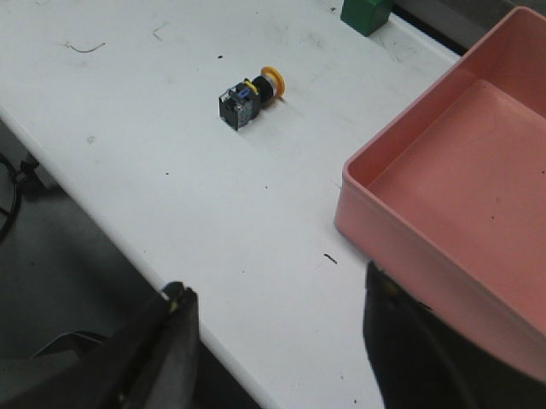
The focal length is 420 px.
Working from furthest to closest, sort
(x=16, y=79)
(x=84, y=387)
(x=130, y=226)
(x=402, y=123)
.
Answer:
(x=16, y=79)
(x=130, y=226)
(x=402, y=123)
(x=84, y=387)

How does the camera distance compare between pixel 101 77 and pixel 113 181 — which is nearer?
pixel 113 181

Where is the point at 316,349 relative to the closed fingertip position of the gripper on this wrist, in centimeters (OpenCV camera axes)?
(3.8, 10.6, 25.9)

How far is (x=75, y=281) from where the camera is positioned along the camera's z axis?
3.662 ft

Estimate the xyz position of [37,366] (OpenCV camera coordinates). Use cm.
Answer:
(-41.4, 30.6, 75.1)

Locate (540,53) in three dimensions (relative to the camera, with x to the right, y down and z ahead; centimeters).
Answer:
(29.9, -15.7, 46.9)

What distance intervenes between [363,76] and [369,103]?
45mm

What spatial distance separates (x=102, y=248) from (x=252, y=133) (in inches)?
33.00

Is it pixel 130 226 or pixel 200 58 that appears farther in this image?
pixel 200 58

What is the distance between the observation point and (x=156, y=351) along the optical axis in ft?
0.273

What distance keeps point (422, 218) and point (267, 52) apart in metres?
0.288

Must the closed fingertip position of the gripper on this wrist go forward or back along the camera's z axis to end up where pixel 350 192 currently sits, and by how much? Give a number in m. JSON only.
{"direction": "forward", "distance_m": 0.238}

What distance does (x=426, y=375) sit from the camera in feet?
0.238

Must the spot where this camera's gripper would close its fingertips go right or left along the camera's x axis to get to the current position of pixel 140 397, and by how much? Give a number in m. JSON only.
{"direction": "left", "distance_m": 0.026}

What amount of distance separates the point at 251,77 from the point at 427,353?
488mm

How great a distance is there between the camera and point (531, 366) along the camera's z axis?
0.331 metres

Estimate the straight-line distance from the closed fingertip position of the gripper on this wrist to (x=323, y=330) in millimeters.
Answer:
287

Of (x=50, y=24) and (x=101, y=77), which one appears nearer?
(x=101, y=77)

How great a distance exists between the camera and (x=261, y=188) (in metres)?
0.451

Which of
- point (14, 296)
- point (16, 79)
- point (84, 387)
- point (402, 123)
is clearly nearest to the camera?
point (84, 387)

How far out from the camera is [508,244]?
0.432 meters

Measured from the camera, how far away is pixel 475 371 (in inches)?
2.69

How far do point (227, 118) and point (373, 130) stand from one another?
172 mm

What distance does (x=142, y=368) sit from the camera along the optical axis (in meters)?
0.076

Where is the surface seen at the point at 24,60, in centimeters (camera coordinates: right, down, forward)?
(-29.8, -16.2, 51.3)

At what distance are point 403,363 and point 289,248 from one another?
33.6cm

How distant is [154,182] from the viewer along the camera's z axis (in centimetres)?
44.5
